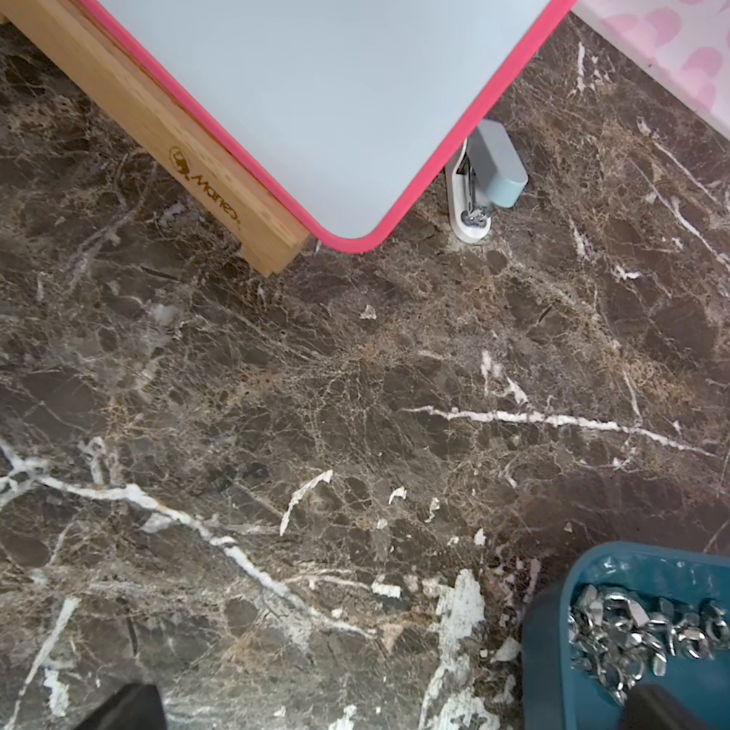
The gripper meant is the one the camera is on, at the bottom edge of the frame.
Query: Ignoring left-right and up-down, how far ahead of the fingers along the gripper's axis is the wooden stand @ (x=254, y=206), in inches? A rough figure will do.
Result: 6 inches.
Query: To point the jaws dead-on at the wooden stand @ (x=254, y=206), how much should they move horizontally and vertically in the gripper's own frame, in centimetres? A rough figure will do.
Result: 6 centimetres to the left and 8 centimetres up.
